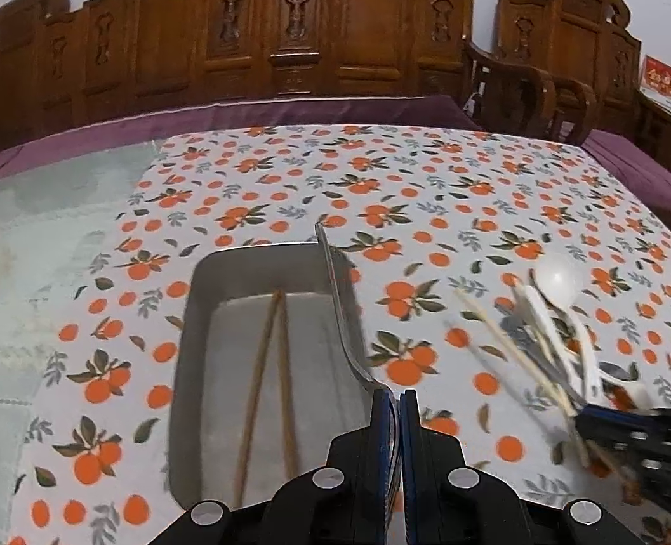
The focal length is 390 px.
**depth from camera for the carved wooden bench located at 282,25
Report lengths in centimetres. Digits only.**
110.2

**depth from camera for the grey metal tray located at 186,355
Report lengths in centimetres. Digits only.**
24.7

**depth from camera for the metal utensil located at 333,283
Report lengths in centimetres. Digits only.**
32.5

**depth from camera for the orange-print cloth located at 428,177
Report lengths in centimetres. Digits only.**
52.7

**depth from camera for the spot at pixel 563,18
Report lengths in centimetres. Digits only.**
106.9

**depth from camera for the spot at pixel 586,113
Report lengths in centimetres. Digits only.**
73.6

